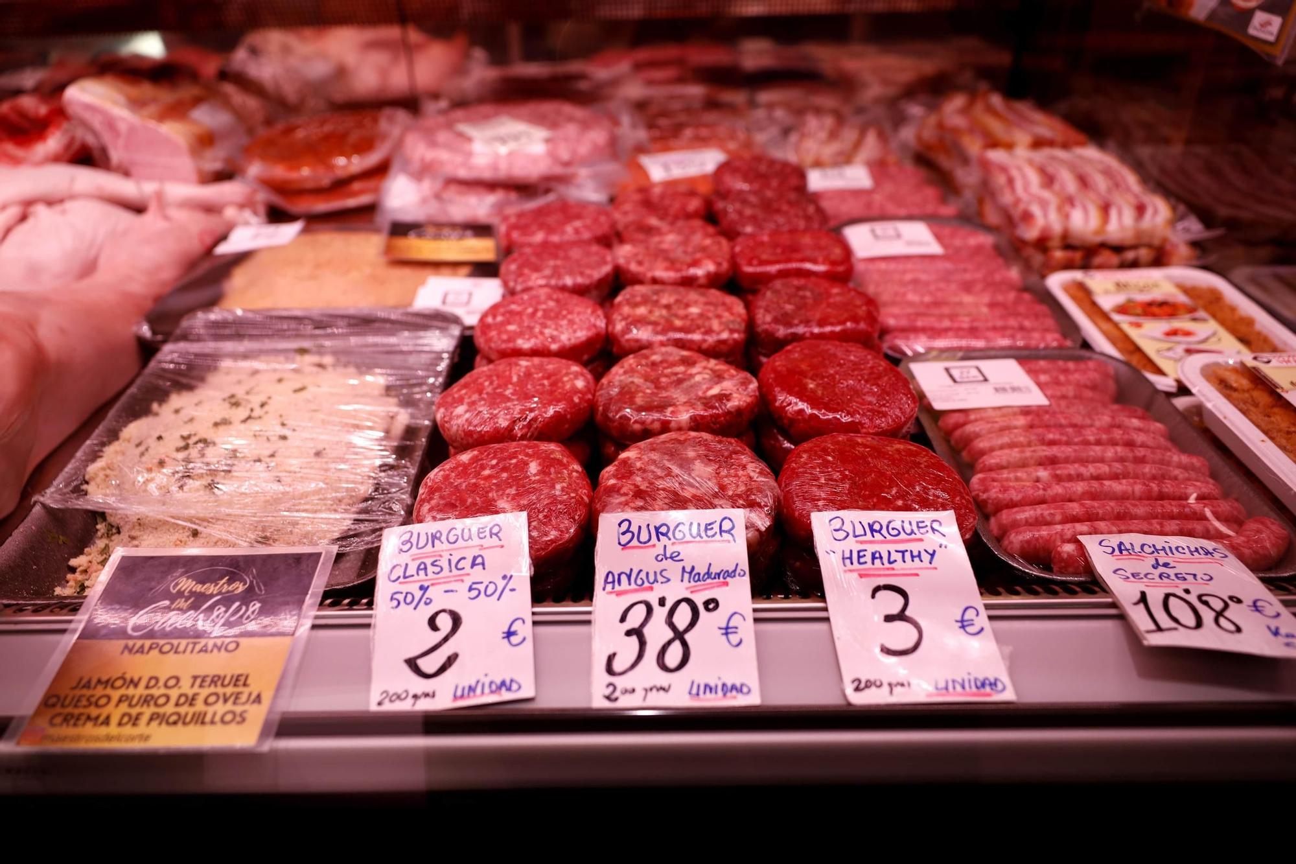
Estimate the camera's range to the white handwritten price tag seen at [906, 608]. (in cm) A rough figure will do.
Approximately 47 centimeters.
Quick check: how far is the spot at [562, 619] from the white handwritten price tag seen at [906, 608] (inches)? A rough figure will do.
Approximately 7 inches.
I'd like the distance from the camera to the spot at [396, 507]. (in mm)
Approximately 575 millimeters.
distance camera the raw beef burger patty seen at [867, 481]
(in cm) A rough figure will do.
Approximately 54 centimeters.
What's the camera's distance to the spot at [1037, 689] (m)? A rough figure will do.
Approximately 0.45 meters.
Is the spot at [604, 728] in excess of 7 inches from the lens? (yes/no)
Yes.
